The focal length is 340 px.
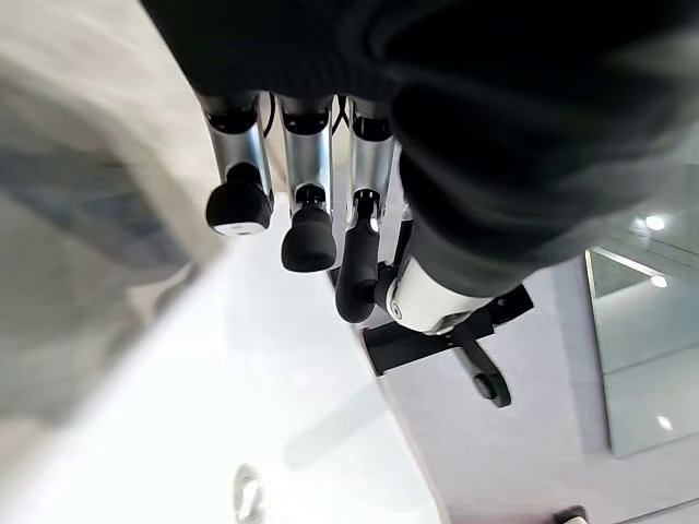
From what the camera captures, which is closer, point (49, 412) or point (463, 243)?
point (463, 243)

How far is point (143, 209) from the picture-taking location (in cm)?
15.0

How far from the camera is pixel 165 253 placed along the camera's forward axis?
16.9cm

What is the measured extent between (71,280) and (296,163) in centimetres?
9.0

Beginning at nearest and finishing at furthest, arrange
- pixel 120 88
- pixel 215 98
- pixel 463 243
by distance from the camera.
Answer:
1. pixel 463 243
2. pixel 215 98
3. pixel 120 88

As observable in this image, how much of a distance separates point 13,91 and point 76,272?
0.189 ft

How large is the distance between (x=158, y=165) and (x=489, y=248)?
150 millimetres

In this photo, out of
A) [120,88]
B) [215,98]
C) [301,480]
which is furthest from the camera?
[301,480]

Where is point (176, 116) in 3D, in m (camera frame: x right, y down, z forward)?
(-0.083, -0.076, 0.159)

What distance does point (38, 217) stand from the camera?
10.7 cm

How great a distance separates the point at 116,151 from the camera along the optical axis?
0.432 feet

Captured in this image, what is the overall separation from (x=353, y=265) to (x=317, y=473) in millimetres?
330

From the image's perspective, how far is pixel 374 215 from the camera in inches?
5.76

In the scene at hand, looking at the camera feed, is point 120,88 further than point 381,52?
Yes

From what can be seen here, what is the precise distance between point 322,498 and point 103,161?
39.1cm

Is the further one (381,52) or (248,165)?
(248,165)

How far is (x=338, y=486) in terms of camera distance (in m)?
0.395

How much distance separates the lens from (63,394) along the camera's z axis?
119 mm

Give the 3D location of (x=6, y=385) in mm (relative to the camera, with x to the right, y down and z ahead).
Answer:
(-104, 31, 101)

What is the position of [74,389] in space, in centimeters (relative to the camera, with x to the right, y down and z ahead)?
(-10.1, 3.9, 12.4)

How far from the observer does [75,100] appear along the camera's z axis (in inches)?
4.51

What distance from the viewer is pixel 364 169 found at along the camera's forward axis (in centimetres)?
13.7

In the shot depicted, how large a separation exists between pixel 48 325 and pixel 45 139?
0.196 ft
